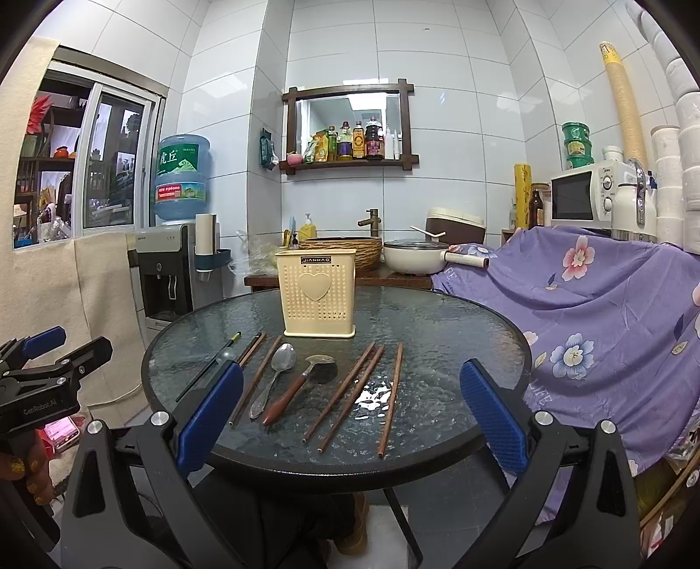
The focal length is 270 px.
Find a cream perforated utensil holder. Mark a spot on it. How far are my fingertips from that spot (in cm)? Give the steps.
Where the fingertips would meet: pixel (352, 356), depth ≈ 12.9 cm
Cream perforated utensil holder: pixel (317, 281), depth ≈ 47.0 cm
Forward = object depth − fingertip depth = 47.0 − 12.9 = 34.1 cm
Right of the fingertips ≈ -5.8 cm
Down from the fingertips ≈ -3.7 cm
Distance = √(forward² + right² + down²) = √(34.1² + (-5.8)² + (-3.7)²) = 34.8 cm
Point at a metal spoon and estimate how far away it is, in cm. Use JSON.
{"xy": [285, 356], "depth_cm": 37.9}
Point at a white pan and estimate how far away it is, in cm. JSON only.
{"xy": [411, 258], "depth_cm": 103.1}
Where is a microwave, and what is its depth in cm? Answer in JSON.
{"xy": [574, 200], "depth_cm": 76.7}
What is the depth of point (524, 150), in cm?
123.9
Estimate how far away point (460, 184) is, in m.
1.356
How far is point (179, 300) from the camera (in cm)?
97.2
